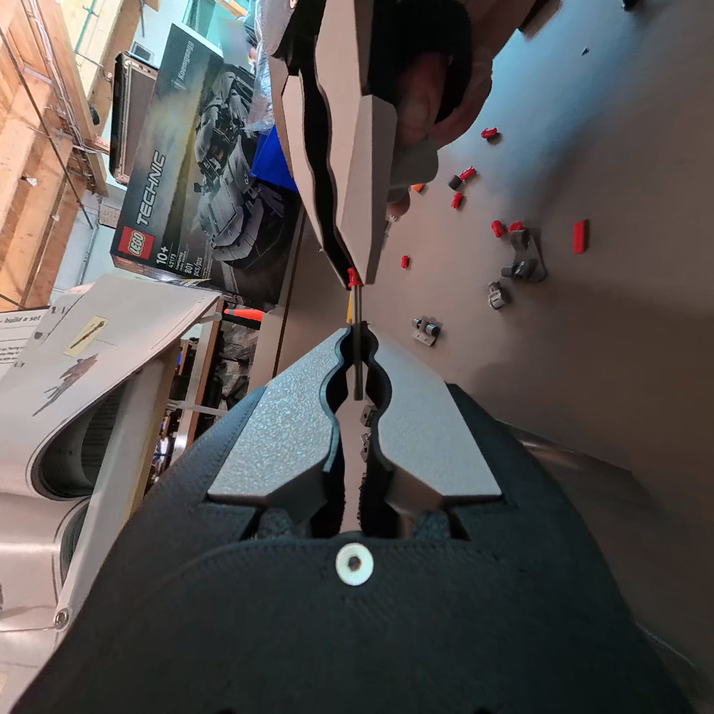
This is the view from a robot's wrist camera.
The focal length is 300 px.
What's the difference between how far the instruction booklet located at (96, 340) is and how far pixel (676, 184) is from the camera? 0.199 m
What is the true 3D distance from the small red bush located at (352, 276) to the thin grey axle located at (357, 359)? 0.036 m
The small red bush located at (352, 276) — depth? 0.132 m
Does pixel (675, 330) or pixel (426, 173) sit farther from the camera? pixel (426, 173)
Okay, pixel (592, 562) versus pixel (450, 108): which one's closer to the camera? pixel (592, 562)
What is the distance between the camera and the thin grey axle located at (357, 359)? 0.129 m
